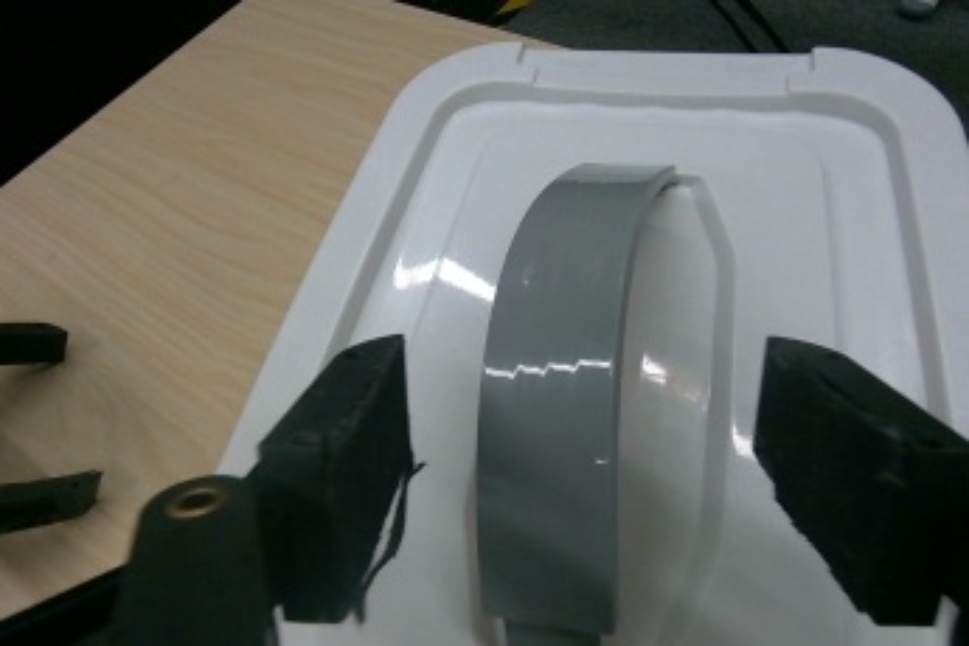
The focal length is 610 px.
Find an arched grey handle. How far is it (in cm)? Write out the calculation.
Location: (568, 352)
Edge pixels: (480, 404), (616, 421)
Span in the image = sqrt((616 - 480)**2 + (421 - 404)**2) = 137 px
True span ~ 2.4 cm
Distance from the camera = focal length * true span / span in the image = 610 * 2.4 / 137 = 10.7 cm
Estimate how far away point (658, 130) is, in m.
0.196
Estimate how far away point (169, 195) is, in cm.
38.5
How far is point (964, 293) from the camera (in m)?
0.140
